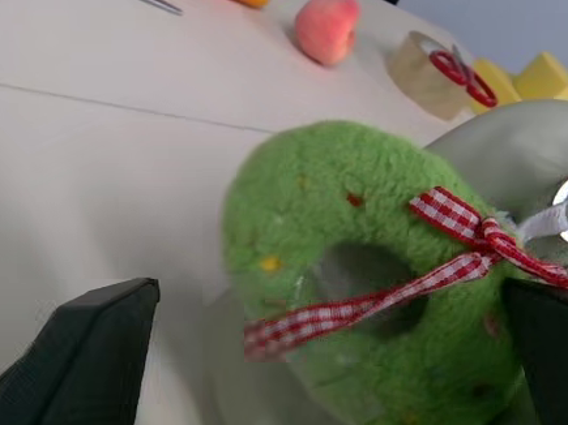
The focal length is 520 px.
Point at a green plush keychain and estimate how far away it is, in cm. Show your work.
Location: (328, 187)
Edge pixels: (238, 175), (519, 385)
Span in pixels = √((519 − 238)² + (385 − 175)²) = 351 px
Real span ≈ 7.2 cm
Depth = focal length × real span ÷ span in pixels = 520 × 7.2 ÷ 351 = 10.7 cm
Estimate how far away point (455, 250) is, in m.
0.098
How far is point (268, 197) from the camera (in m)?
0.107
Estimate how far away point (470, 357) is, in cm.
9.8
